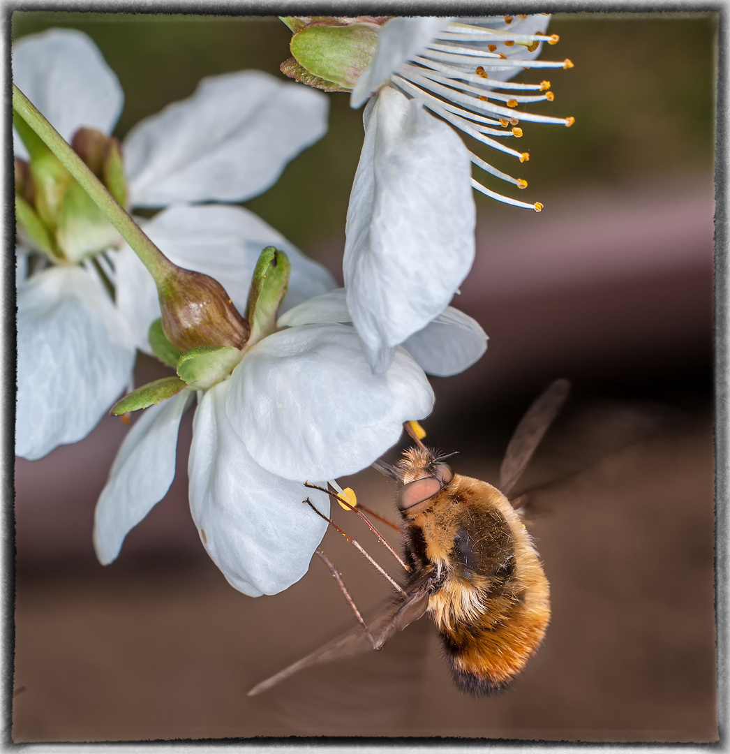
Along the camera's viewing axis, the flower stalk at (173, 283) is 51 mm out.
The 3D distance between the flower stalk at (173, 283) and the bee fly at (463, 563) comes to 18 mm.
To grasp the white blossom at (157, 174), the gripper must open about 22 mm.
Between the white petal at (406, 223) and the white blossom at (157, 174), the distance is 25 mm.
